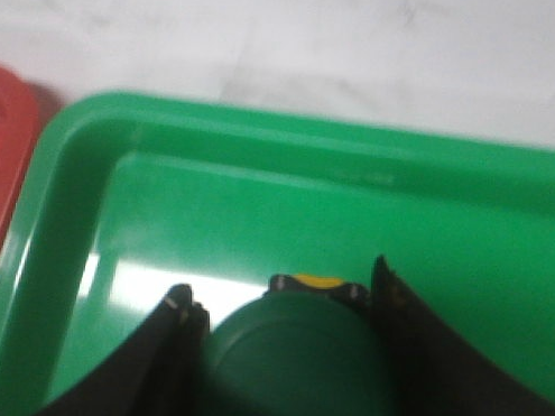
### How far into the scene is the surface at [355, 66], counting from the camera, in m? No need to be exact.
0.26 metres.

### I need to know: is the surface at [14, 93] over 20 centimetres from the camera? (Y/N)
Y.

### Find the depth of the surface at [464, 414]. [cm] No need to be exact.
7 centimetres.

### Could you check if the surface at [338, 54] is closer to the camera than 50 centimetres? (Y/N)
Y.

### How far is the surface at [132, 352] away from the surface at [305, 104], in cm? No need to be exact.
19 centimetres.

